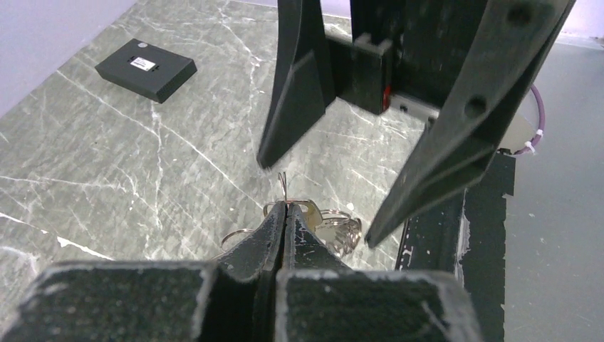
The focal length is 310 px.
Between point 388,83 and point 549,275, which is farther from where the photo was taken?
point 549,275

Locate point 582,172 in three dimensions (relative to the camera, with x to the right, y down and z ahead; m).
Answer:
(0.388, 0.000, 0.420)

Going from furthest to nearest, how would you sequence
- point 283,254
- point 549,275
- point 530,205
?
1. point 530,205
2. point 549,275
3. point 283,254

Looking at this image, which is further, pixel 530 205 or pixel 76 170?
pixel 76 170

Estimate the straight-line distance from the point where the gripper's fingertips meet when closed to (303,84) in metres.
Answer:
0.079

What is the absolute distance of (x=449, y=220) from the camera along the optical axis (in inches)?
15.41

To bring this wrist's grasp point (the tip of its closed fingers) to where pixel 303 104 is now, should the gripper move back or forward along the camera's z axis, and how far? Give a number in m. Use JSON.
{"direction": "forward", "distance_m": 0.045}

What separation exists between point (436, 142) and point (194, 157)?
0.405 metres

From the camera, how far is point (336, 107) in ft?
1.680

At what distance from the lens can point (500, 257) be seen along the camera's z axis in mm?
362

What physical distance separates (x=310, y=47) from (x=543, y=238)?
38.5 cm

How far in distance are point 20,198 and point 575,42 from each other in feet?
3.193

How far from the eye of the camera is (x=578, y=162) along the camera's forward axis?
0.429m

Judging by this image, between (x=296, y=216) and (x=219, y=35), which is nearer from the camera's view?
(x=296, y=216)

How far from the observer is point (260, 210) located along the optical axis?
41.6 centimetres

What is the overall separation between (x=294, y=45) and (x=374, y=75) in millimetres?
51

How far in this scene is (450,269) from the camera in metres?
0.358

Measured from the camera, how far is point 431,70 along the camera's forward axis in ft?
0.530

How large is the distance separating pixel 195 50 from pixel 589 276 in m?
0.706

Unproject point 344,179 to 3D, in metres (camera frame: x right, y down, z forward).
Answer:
(0.061, 0.009, 0.437)

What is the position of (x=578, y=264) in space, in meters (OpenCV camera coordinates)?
(0.323, 0.107, 0.355)

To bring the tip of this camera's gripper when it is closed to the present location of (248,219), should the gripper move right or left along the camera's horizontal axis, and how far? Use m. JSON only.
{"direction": "left", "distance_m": 0.064}

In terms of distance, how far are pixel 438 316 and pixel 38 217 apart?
555mm

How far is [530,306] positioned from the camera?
334 mm

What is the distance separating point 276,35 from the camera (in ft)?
2.059

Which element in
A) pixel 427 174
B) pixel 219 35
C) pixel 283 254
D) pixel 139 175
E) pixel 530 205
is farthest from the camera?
pixel 219 35

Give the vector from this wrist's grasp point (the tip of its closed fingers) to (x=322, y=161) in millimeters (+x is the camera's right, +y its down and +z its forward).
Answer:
(37, -34, 305)
